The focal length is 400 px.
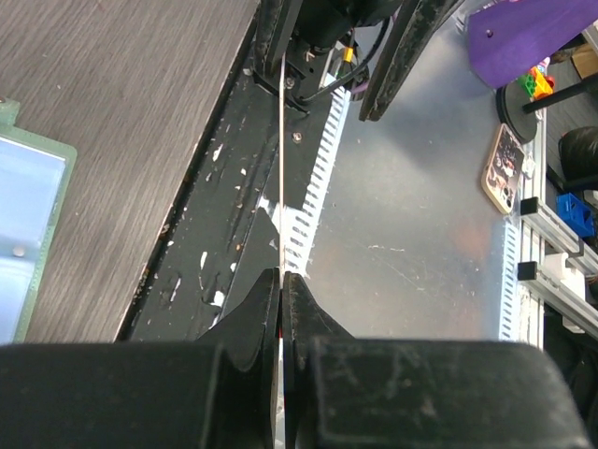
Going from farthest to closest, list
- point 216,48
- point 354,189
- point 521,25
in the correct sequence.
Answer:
1. point 521,25
2. point 354,189
3. point 216,48

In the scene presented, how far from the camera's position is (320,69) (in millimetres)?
435

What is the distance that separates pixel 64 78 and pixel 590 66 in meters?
3.853

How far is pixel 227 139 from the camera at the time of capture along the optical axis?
0.358 meters

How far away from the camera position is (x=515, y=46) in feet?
2.028

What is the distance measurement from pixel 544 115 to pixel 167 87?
0.745 m

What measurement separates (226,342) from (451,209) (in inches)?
20.58

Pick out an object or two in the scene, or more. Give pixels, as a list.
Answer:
- card (282, 140)

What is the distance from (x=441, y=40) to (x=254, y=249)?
18.81 inches

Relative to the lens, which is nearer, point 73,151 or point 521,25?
point 73,151

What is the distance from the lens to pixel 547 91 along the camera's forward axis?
2.507ft

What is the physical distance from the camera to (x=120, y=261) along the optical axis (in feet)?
0.932

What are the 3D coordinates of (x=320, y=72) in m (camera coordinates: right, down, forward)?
(0.022, -0.163, 0.434)

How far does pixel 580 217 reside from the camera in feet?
9.585

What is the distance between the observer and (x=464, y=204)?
57.1 cm

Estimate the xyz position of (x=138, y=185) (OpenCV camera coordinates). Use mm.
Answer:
(-122, -29, 302)

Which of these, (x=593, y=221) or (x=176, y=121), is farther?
(x=593, y=221)

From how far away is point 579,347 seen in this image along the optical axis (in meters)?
0.751
